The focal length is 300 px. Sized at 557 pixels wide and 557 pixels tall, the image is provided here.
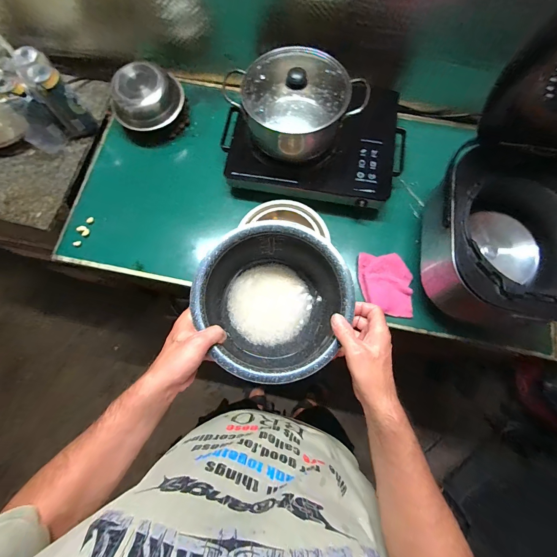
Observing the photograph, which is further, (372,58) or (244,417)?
(372,58)

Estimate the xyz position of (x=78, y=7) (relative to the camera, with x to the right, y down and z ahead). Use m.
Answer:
(-0.562, -0.761, 0.832)

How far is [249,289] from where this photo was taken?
0.533 m

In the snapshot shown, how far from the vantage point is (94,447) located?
0.345 metres

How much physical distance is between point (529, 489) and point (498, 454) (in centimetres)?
14.9

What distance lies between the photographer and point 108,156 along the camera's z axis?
80.1 centimetres

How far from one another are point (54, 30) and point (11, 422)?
1723 mm

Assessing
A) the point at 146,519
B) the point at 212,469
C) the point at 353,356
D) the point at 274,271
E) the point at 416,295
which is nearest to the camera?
the point at 146,519

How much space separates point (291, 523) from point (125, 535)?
12.9 cm

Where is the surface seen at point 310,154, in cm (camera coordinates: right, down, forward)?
(7.3, -28.6, 68.4)

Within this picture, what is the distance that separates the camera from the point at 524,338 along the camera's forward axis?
74.5cm

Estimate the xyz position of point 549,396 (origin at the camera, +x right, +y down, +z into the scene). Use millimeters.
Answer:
(1137, 495, 1240)

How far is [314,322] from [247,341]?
4.78 inches

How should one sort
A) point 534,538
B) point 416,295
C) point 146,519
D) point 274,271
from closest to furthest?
point 146,519
point 274,271
point 416,295
point 534,538

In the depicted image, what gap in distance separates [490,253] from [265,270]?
496mm

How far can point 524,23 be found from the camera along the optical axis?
0.576 m

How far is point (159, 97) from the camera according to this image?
0.734m

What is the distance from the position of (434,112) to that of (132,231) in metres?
0.868

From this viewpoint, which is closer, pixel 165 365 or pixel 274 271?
pixel 165 365

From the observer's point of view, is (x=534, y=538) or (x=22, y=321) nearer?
(x=534, y=538)

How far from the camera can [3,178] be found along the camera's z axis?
0.804 metres

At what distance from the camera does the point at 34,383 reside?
1586 millimetres

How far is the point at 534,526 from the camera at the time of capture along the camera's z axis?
3.600ft
